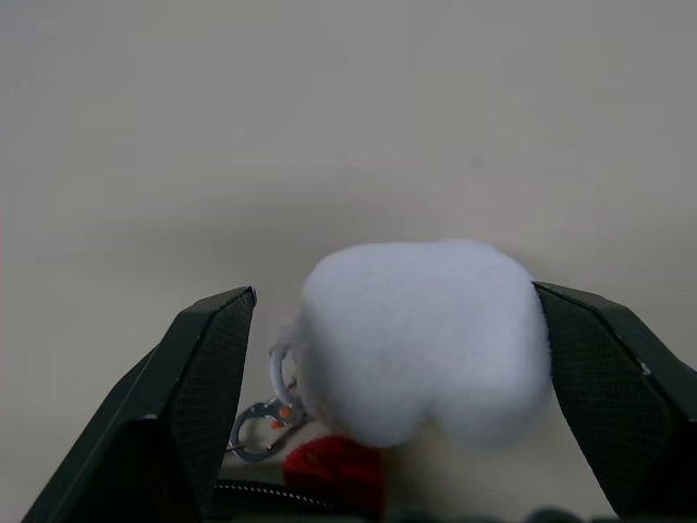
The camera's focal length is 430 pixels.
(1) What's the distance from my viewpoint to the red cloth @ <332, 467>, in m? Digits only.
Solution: 0.089
